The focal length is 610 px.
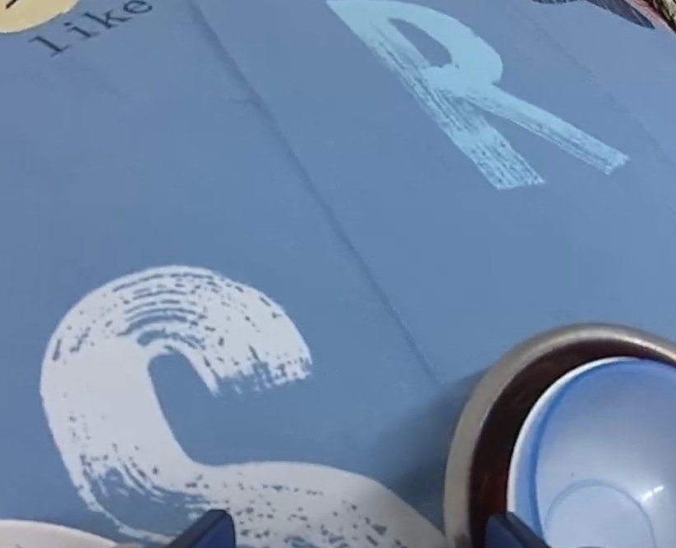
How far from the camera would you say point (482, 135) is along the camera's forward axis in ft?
1.134

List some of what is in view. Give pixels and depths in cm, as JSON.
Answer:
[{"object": "blue cloth", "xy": [274, 158], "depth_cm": 30.4}]

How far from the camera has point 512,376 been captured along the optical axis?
0.611 feet

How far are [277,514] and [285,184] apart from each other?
0.157 meters

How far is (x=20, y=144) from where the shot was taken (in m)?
0.288

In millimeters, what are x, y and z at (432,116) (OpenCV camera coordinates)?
(53, -93, 348)

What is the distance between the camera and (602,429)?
18.2 cm

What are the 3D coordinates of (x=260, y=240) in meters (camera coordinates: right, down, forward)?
(-0.034, -0.015, 0.270)

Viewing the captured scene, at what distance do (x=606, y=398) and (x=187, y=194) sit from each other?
0.658ft

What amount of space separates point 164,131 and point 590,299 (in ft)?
0.756

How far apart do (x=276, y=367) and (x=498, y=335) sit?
0.098 metres

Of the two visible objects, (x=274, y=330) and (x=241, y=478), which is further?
(x=274, y=330)

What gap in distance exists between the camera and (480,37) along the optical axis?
16.68 inches

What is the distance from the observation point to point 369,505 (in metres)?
0.206

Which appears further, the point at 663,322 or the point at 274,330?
the point at 663,322

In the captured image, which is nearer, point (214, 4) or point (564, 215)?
point (564, 215)

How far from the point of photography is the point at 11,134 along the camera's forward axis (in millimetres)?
292

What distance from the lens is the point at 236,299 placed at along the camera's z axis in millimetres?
250
